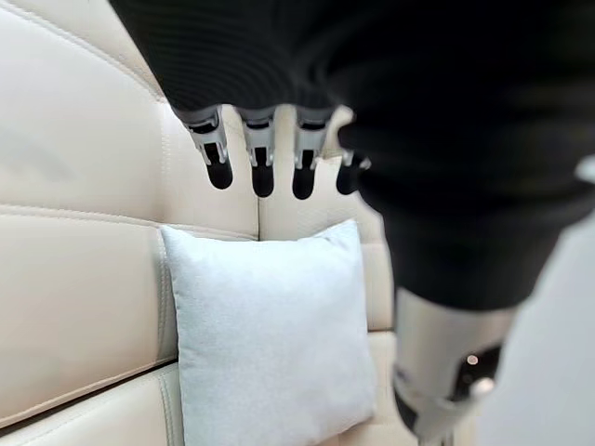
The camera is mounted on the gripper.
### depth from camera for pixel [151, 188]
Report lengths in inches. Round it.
15 inches.

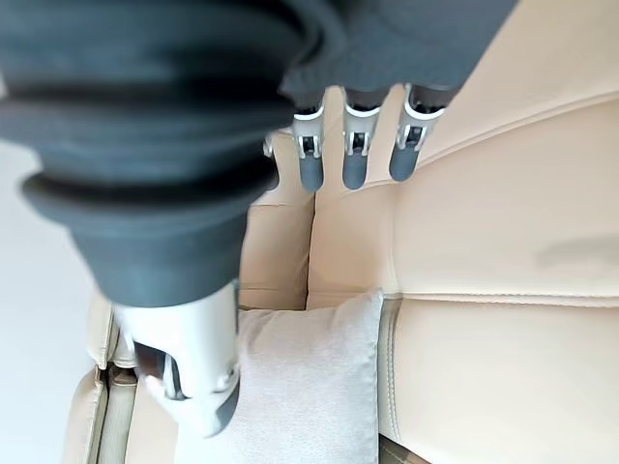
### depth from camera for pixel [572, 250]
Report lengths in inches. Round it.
11 inches.

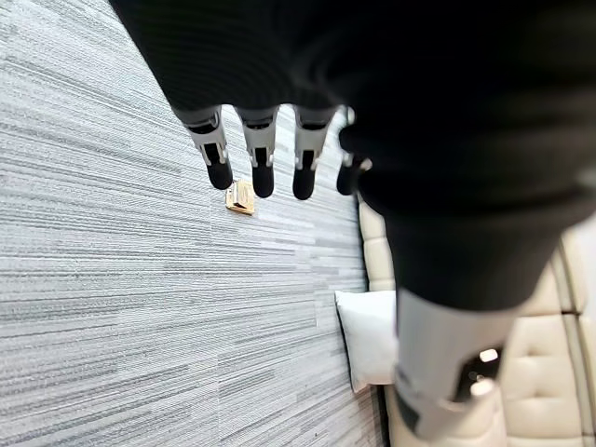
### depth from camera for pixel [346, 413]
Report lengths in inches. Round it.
45 inches.

